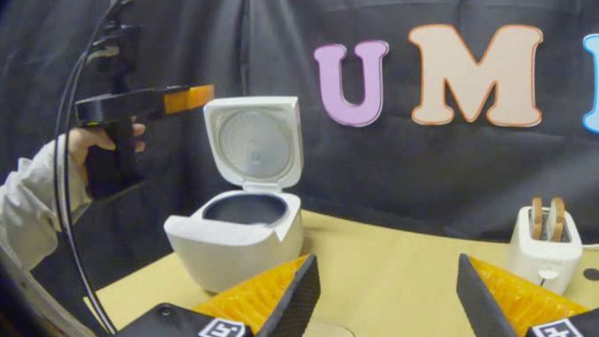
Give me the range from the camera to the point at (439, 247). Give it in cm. roughly 63.1 centimeters
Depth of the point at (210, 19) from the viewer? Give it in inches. roughly 35.7 inches
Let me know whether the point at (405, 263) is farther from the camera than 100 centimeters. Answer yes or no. no
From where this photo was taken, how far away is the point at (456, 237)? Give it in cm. roughly 77.5 centimeters
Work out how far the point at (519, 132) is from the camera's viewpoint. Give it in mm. roughly 559 millimeters
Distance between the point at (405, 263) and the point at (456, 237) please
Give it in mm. roughly 307 millimeters
